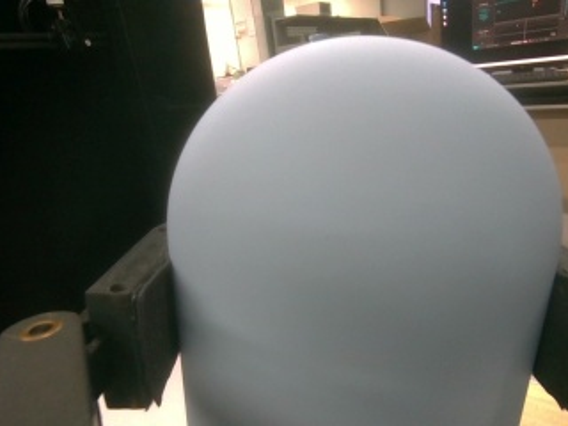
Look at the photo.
Which of the point at [59, 270] and the point at [185, 297] is at the greater distance from the camera?
Answer:
The point at [59, 270]
From where this photo was taken, how far away is the point at [291, 123]?
Answer:
6.7 centimeters
Check the photo: how much farther is the point at [522, 68] than the point at [0, 162]?
Answer:
44.7 centimeters
Tell me the distance from the viewpoint to the point at [27, 197].
Answer:
105.9 centimeters
